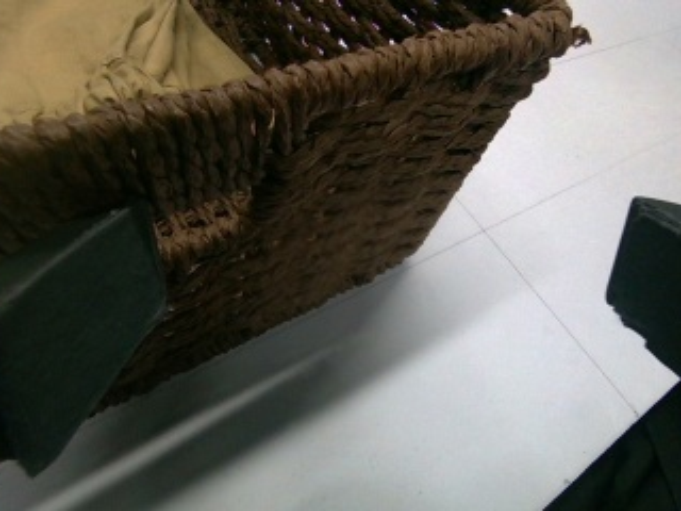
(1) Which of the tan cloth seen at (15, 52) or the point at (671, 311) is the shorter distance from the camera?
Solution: point at (671, 311)
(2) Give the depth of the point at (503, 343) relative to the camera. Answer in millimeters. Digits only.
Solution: 202
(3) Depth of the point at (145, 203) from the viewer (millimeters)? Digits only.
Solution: 71
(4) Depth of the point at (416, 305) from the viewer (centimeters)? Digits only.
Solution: 20.5
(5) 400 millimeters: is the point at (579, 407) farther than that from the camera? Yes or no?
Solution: no
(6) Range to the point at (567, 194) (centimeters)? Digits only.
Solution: 26.2
